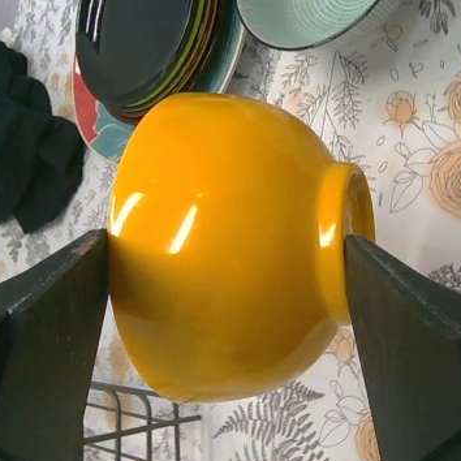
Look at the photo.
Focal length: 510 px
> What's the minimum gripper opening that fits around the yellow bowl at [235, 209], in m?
0.064 m.
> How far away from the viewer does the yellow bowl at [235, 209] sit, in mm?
135 mm.
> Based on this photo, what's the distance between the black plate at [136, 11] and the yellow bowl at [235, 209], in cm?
30.1 cm.
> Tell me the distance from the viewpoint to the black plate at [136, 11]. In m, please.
0.392 m.
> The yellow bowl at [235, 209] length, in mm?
90 mm.
